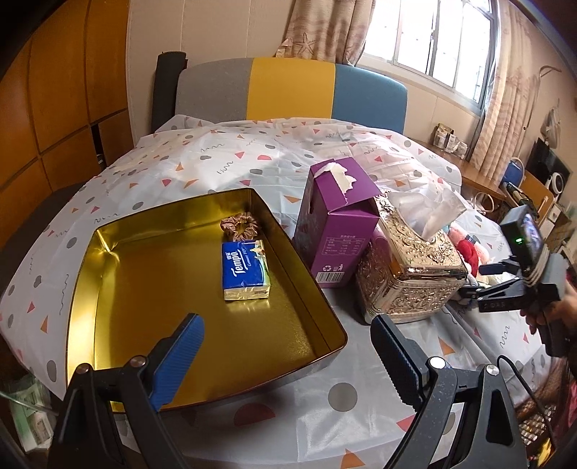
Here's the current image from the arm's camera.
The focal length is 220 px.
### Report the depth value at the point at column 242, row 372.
0.190 meters or so.

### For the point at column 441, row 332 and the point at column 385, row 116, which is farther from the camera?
The point at column 385, row 116 is further away.

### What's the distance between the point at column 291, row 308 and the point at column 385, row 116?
~1.013 meters

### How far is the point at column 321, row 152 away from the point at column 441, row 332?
approx 0.632 meters

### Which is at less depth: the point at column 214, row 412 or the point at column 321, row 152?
The point at column 214, row 412 sits closer.

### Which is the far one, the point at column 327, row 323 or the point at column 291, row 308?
It would be the point at column 291, row 308.

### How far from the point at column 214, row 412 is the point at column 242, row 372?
They're about 0.051 meters apart.

